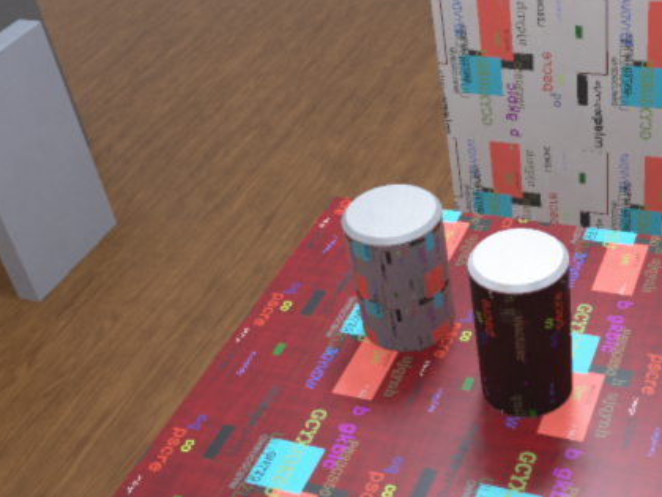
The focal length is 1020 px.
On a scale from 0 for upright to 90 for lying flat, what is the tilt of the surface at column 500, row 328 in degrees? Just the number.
0
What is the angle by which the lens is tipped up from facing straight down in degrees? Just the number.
54
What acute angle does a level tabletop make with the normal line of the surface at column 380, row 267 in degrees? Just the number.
0
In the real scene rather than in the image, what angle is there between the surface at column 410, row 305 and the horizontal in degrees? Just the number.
90
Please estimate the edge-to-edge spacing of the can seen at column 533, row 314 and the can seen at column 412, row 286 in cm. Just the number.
5
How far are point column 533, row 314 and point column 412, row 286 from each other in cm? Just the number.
12
